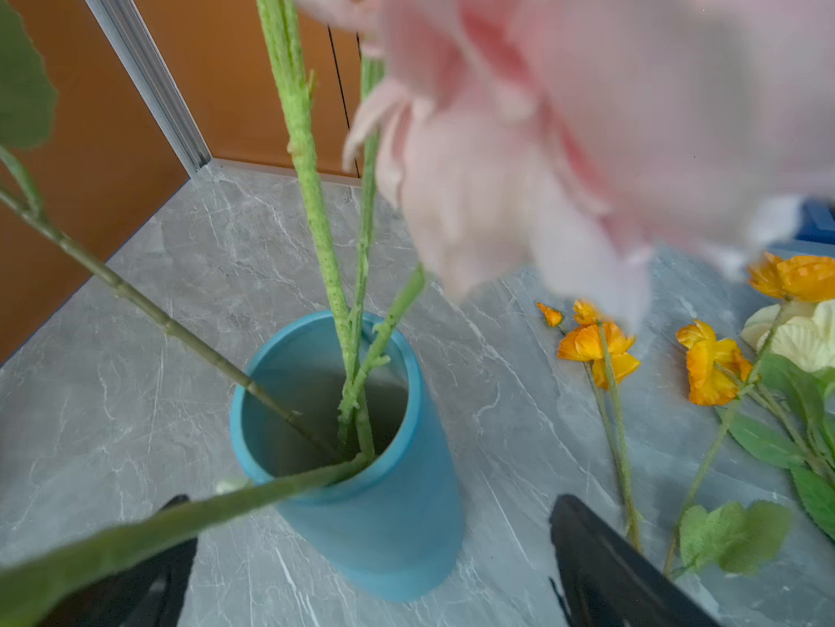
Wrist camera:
distance, fingertips to the blue vase: 0.05 m
sideways move to the stem at column 609, row 367: 0.20 m right
the stem at column 609, row 367 forward separation from the gripper tips along the approach axis: 0.19 m
